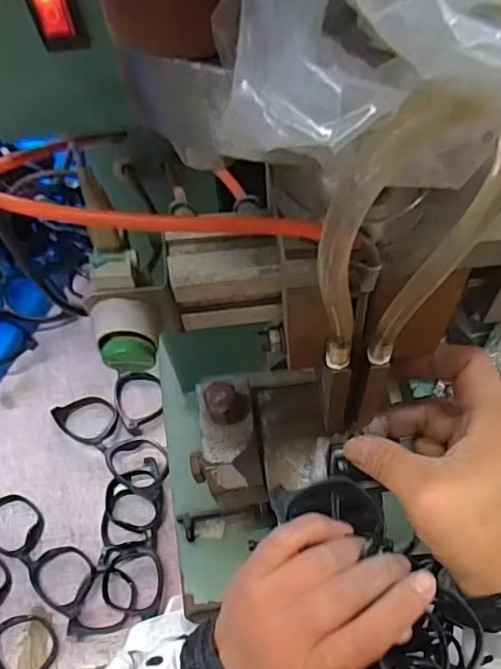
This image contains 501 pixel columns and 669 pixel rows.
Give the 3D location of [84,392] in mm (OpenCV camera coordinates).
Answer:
(-153, 66, 536)

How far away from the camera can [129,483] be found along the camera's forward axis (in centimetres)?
45.9

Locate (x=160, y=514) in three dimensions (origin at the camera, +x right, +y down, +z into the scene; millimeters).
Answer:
(-78, 161, 453)

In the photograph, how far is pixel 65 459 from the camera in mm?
498

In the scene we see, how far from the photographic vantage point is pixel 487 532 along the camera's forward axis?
0.21m

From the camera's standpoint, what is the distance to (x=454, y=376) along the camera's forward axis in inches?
9.53

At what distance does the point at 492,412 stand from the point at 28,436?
429 mm

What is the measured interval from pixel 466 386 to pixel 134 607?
0.33 meters

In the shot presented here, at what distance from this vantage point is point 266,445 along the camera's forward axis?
0.972 feet

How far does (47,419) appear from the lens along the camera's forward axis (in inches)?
20.59

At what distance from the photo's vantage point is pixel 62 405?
1.731 ft

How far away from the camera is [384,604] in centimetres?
19.5

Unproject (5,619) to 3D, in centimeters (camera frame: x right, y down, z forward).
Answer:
(-20.0, 23.4, 41.4)

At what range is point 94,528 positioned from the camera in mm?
455
